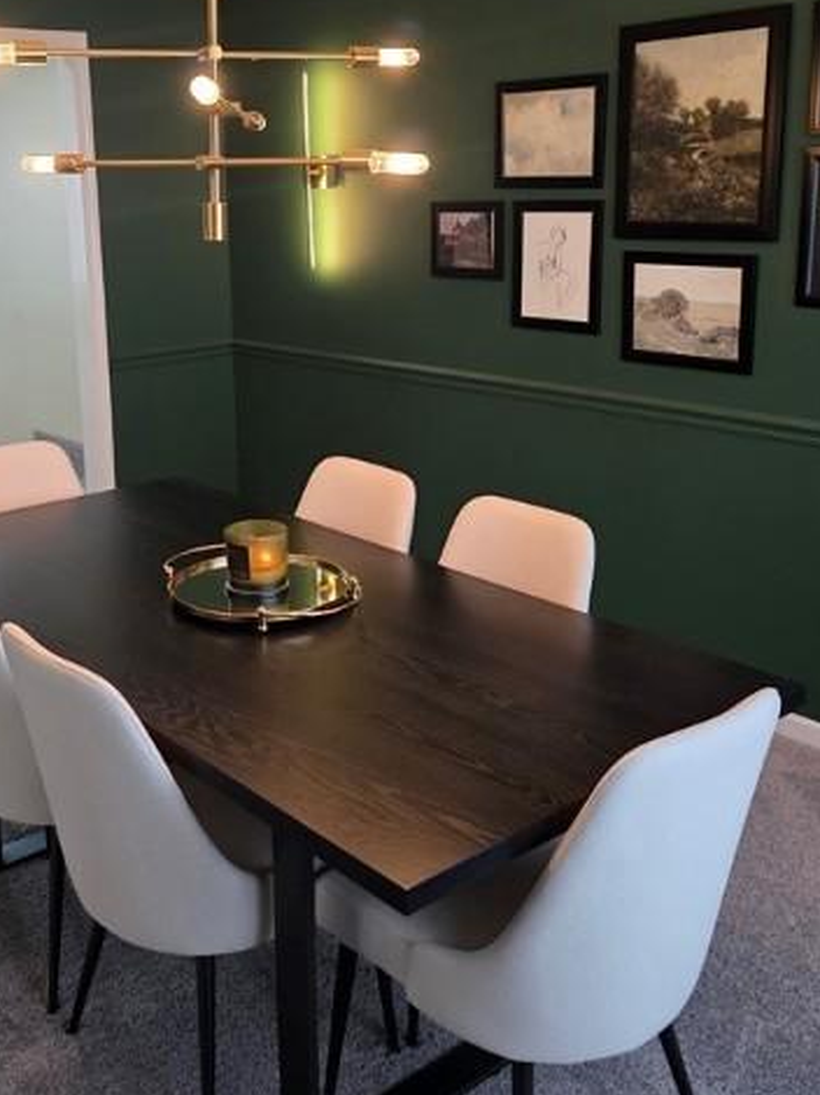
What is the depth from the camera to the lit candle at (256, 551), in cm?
228.7
